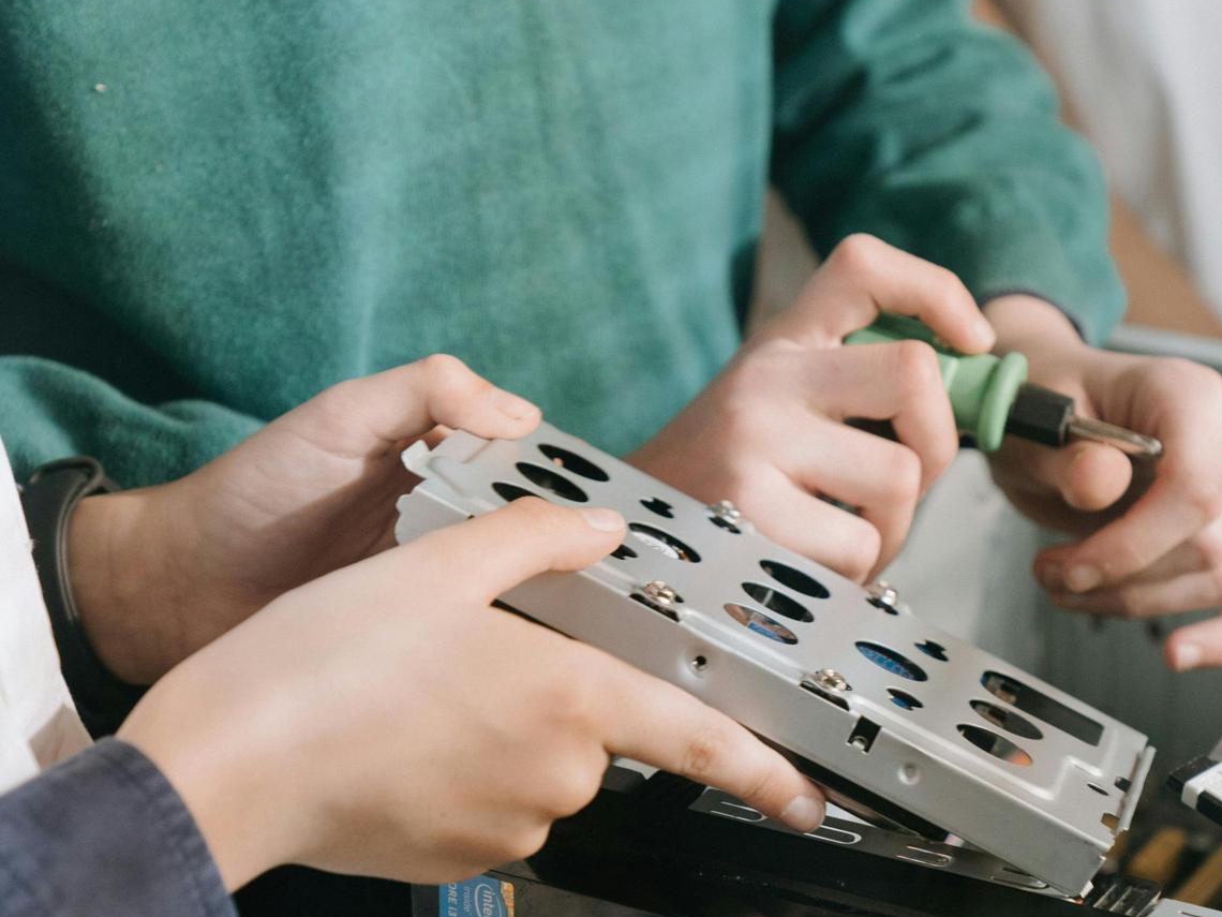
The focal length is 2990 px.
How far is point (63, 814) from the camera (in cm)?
60.2
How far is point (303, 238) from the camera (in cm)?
87.5
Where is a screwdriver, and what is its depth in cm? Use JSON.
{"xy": [1006, 397], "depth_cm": 83.3}
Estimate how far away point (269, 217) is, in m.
0.871
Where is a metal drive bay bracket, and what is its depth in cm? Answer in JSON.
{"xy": [810, 660], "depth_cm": 68.4}
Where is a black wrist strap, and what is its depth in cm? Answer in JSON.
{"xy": [58, 589], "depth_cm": 80.6}
